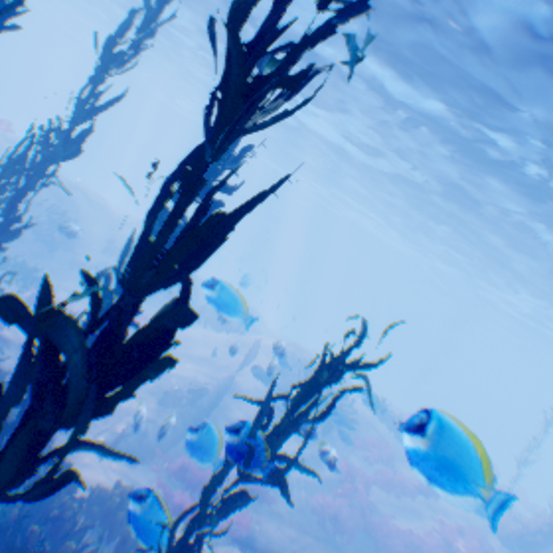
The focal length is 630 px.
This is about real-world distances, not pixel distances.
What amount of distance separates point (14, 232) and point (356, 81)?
16478 millimetres

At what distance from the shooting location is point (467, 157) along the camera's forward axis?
911 inches

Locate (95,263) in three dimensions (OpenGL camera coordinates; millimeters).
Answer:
(-7652, 791, -27185)

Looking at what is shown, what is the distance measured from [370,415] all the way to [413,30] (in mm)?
17458

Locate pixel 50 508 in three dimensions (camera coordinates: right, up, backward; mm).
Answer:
(-3399, -3304, -10457)

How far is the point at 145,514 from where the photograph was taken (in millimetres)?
6359

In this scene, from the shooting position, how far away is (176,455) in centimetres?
1812

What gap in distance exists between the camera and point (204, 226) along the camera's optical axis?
2.97m

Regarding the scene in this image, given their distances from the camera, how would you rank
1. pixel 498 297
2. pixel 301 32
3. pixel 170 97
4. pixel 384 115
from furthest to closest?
1. pixel 170 97
2. pixel 498 297
3. pixel 384 115
4. pixel 301 32

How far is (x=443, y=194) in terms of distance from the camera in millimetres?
31088

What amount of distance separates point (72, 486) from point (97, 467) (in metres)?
2.39

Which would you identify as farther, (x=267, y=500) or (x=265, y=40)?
(x=267, y=500)

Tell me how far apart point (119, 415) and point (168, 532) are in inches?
509

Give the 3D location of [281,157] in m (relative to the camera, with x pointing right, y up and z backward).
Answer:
(0.43, 11.28, -56.95)

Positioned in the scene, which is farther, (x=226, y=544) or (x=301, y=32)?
(x=301, y=32)

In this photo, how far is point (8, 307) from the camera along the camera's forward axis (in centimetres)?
301

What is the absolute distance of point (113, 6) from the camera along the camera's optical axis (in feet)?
131

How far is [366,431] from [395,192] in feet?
53.9

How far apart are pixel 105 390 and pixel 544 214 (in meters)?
23.4

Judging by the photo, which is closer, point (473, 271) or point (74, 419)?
point (74, 419)

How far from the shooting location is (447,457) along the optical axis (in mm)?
4347

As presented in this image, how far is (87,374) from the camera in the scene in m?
3.16

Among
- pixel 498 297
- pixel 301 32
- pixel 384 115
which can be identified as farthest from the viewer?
pixel 498 297
